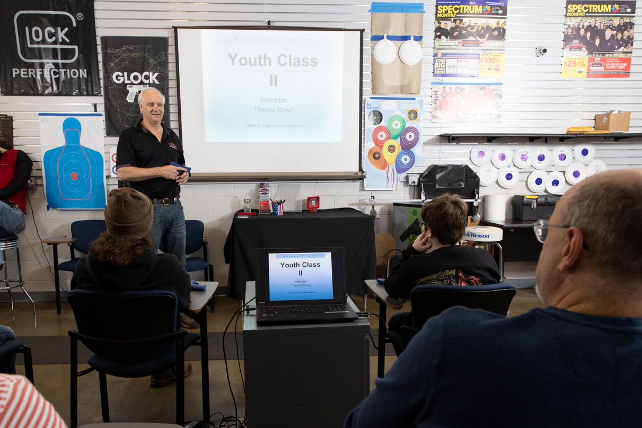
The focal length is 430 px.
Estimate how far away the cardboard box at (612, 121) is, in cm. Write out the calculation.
Opposite edges: (594, 121), (629, 121)
Real size ~ 37.3 cm
Apparent size = 629 - 594 = 35 px
Distance from the camera = focal length * real size / apparent size = 430 * 37.3 / 35 = 458.3 cm
